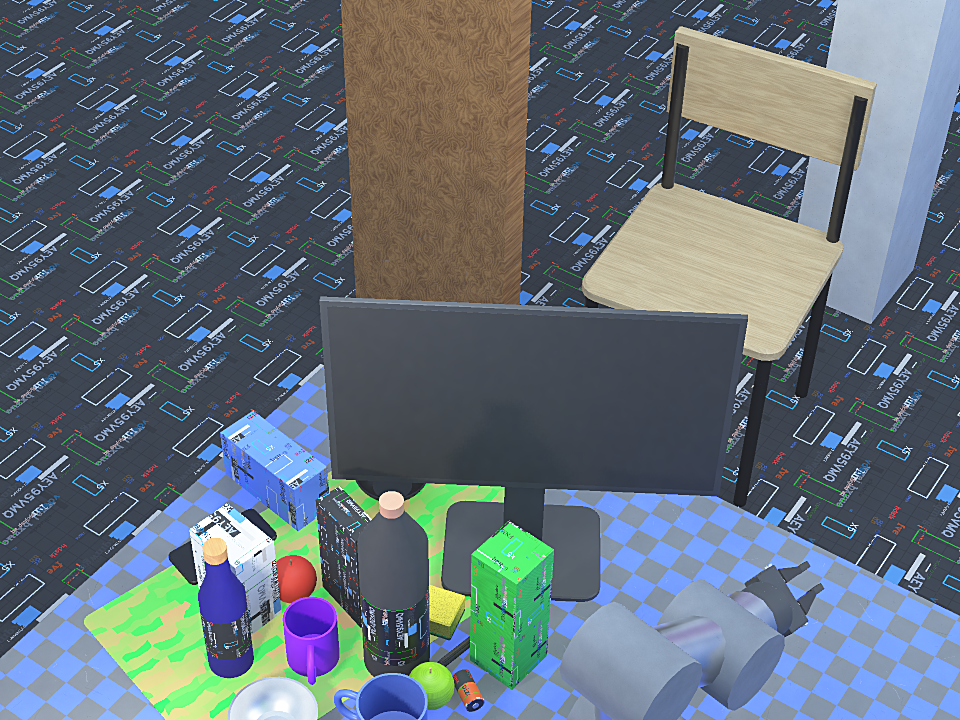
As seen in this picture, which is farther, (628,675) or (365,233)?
(365,233)

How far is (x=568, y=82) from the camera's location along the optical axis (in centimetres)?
476.8

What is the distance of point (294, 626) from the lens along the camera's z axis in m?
2.223

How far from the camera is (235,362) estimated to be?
3.915m

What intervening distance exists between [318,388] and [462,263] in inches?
40.59

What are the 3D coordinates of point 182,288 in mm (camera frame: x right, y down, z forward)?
(-727, -175, 4103)

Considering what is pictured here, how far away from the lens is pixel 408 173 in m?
3.512

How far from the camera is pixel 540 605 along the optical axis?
2.137m

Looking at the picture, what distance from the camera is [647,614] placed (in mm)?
2290

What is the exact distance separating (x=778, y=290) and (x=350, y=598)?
1487mm

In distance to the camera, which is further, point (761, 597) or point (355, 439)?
point (355, 439)

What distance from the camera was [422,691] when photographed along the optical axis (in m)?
2.095

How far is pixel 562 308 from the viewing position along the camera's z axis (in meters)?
2.046

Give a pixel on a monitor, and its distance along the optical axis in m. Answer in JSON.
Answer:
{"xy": [529, 412], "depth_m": 2.167}

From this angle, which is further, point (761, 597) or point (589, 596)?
point (589, 596)

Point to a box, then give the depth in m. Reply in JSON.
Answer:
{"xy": [274, 469], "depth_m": 2.354}

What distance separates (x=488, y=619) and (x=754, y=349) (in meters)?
1.325

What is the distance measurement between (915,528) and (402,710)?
1.745 m

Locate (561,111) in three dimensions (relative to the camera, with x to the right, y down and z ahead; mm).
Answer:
(226, -690, 4664)
